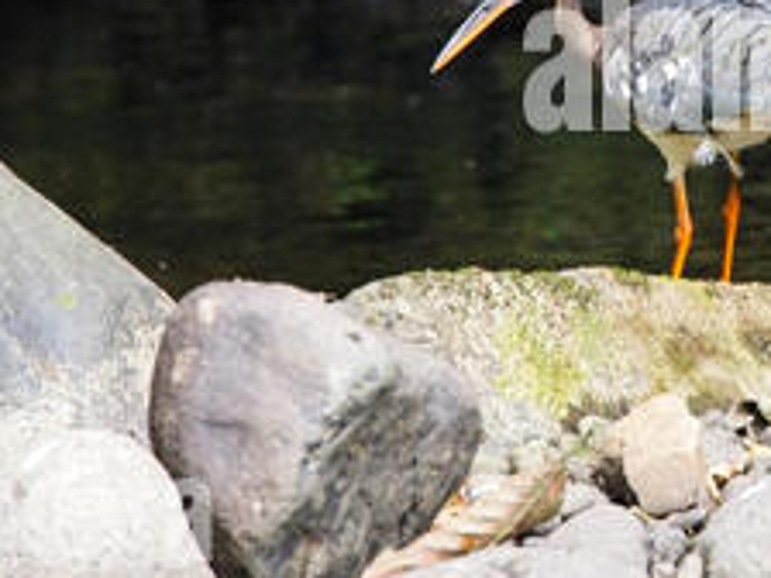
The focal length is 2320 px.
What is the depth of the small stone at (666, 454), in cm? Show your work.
Endpoints: (661, 394), (661, 516)
Physical span ≈ 27.2 cm
Apparent span = 516 − 394 = 122 px
Distance = focal length × physical span / apparent span = 2320 × 27.2 / 122 = 517.2 cm
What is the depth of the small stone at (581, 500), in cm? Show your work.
Endpoints: (559, 518), (607, 497)
Physical span ≈ 11.8 cm
Apparent span = √((607 − 559)² + (518 − 497)²) = 52 px
Distance = focal length × physical span / apparent span = 2320 × 11.8 / 52 = 526.5 cm
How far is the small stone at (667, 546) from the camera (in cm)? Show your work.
Endpoints: (661, 521), (661, 570)
Physical span ≈ 10.4 cm
Apparent span = 570 − 521 = 49 px
Distance = focal length × physical span / apparent span = 2320 × 10.4 / 49 = 492.4 cm
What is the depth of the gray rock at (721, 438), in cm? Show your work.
Endpoints: (716, 409), (716, 467)
Physical span ≈ 13.9 cm
Apparent span = 467 − 409 = 58 px
Distance = focal length × physical span / apparent span = 2320 × 13.9 / 58 = 556.0 cm
